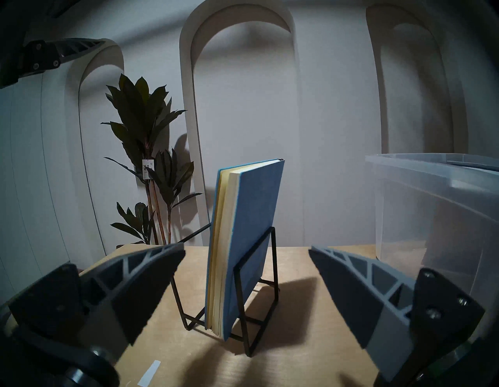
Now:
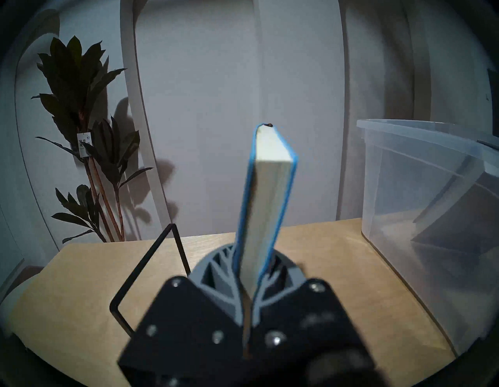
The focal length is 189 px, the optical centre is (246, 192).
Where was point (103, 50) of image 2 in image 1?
[167, 92]
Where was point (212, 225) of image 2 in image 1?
hidden
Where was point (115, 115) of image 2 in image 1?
[175, 147]
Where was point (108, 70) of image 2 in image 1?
[171, 110]
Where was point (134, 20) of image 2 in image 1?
[193, 66]
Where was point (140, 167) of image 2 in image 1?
[191, 192]
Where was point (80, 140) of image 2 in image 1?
[144, 165]
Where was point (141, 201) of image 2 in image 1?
[188, 222]
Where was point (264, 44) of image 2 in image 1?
[303, 89]
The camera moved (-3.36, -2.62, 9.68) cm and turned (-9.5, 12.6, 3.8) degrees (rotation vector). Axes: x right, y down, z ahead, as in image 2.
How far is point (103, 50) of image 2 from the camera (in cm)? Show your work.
In image 1: (167, 92)
Lens distortion: too large to triangulate
Depth ~ 83.4 cm
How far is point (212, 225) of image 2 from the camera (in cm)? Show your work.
In image 1: hidden, so can't triangulate
Depth ~ 156.1 cm
